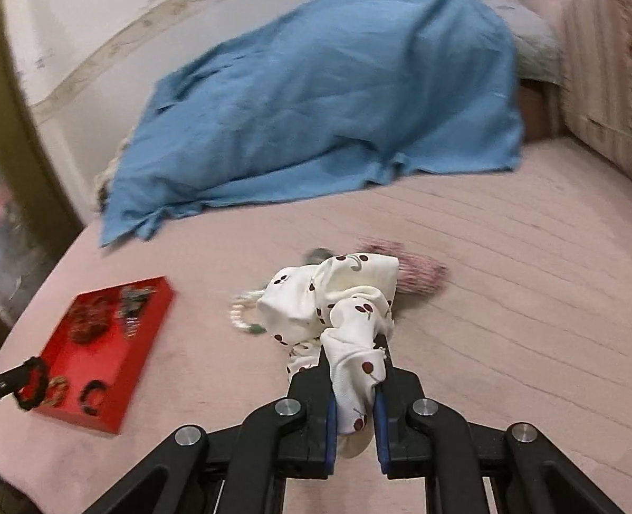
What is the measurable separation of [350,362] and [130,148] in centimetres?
94.8

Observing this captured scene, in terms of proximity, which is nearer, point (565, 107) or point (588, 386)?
point (588, 386)

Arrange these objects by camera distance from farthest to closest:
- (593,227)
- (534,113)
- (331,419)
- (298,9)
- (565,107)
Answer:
(298,9) → (534,113) → (565,107) → (593,227) → (331,419)

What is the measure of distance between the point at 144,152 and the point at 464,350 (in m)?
0.84

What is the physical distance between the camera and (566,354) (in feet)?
0.66

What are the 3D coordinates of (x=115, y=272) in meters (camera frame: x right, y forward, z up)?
(-0.419, 0.579, -0.031)

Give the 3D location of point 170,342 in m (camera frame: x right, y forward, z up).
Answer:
(-0.188, 0.373, -0.108)

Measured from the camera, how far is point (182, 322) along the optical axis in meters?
0.40

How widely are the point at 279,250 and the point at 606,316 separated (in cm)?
41.6

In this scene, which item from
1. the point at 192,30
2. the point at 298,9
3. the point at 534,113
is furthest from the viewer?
the point at 192,30

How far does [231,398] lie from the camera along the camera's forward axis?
285 mm

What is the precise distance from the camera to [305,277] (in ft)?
0.44

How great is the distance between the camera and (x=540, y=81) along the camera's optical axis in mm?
475

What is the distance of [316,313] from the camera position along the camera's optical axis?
12.4 cm

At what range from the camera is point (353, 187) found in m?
0.55

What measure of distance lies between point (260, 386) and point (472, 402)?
0.626 ft

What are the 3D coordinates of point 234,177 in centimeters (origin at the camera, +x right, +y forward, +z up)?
(-17.3, 65.0, 16.5)

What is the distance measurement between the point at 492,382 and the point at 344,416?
19.0cm

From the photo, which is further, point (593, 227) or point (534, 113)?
point (534, 113)

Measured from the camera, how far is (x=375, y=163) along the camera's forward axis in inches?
22.38

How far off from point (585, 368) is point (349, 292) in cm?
22.7

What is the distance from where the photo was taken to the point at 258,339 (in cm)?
34.0

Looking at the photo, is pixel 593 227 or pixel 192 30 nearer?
pixel 593 227
